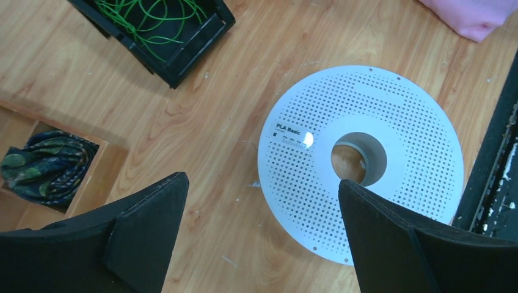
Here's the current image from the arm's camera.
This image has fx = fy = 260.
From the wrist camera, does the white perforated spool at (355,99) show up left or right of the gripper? Right
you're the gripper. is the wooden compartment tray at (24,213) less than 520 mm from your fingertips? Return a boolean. True
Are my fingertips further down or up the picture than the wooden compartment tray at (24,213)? Up
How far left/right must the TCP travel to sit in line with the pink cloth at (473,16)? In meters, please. 0.262 m to the right
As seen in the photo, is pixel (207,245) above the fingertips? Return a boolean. False
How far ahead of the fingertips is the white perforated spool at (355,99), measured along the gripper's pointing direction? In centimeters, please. 13.3 cm
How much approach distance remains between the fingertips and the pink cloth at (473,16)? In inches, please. 10.4 in
